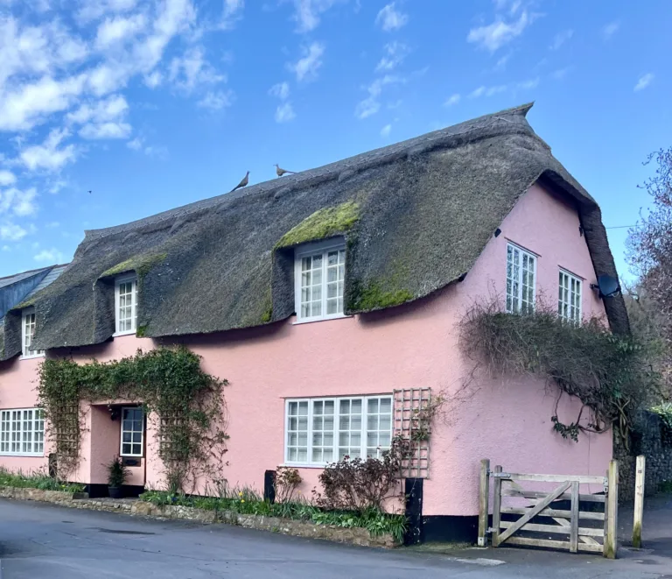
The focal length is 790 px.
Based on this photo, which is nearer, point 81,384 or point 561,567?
point 561,567

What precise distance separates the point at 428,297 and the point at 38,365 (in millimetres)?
12331

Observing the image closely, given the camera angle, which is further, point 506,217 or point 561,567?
point 506,217

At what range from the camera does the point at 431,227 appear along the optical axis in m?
13.3

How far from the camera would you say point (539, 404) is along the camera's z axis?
46.9ft

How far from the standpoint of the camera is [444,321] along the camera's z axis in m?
12.6

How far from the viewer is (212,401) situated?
53.5 feet

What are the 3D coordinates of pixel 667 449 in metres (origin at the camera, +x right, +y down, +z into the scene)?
(8.84, 4.28, 21.17)

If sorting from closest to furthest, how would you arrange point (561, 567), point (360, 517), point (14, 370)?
point (561, 567) < point (360, 517) < point (14, 370)

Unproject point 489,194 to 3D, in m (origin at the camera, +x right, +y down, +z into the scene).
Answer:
(2.58, -1.59, 13.30)

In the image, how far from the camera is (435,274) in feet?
40.9

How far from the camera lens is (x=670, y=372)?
80.5 ft

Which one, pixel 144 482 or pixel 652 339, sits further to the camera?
pixel 144 482

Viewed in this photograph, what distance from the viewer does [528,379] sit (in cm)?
1390

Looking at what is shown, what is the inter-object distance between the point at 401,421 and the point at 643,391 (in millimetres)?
5705

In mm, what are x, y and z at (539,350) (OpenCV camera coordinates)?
(3262, 982, 12711)

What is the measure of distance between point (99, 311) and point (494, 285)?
32.8 feet

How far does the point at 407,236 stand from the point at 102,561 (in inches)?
272

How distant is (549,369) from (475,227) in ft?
9.65

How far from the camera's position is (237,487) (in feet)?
50.6

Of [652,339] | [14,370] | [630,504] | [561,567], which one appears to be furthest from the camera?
[14,370]

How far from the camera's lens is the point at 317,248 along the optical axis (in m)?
14.8

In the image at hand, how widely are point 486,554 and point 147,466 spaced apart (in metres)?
8.54
